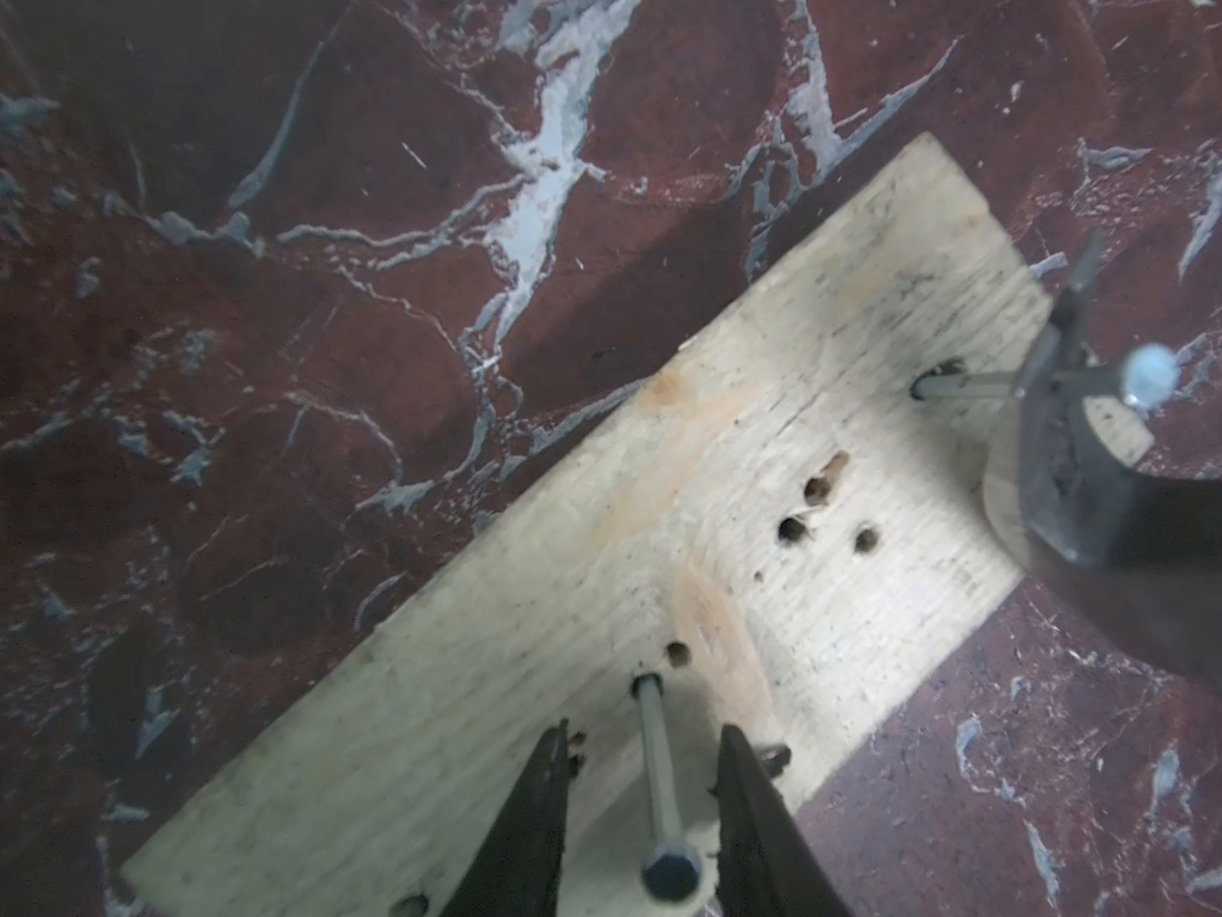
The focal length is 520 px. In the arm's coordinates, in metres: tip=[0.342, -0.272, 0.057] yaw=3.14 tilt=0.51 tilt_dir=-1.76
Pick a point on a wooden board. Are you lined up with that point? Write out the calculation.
Wooden board: at (635, 555)
Spot straight below the gripper: (641, 739)
Error right in the image ≈ 0.000 m
Error up in the image ≈ 0.032 m
Image right, in the arm's axes = (cos(yaw), sin(yaw)) = (cos(3.14), sin(3.14)) = (-1.000, 0.002)
Image up, in the arm's axes = (-sin(yaw), cos(yaw)) = (-0.002, -1.000)
Move = error right × image right + error up × image up = 0.000 × (-1.000, 0.002) + 0.032 × (-0.002, -1.000) = (0.000, -0.032) m
Goal = tip + move = (0.342, -0.272) + (0.000, -0.032) = (0.342, -0.304) m
Distance to move = √(0.000² + (-0.032)²) = 0.032 m
Lined up (within 0.02 m)? 0.032 ≥ 0.02, so no
